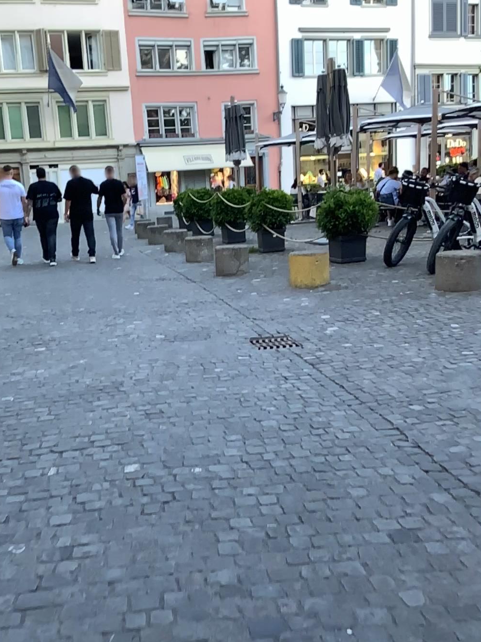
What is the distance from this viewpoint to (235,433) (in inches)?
159

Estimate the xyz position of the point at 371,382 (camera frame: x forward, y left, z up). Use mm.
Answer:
(4915, -833, -397)

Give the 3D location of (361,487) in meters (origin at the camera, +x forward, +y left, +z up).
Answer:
(3.24, -0.51, -0.70)

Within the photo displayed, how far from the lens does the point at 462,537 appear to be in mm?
2735

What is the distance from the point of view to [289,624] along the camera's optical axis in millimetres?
2192

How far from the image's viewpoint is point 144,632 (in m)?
2.18

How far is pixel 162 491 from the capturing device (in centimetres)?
327

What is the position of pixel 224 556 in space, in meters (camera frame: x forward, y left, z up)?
(2.64, 0.06, -0.82)

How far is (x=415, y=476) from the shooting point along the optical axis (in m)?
3.34

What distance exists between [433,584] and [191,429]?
1950 millimetres

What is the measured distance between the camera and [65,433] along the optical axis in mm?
4173

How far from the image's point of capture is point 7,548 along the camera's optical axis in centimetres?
277

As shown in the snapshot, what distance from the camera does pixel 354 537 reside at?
9.02ft
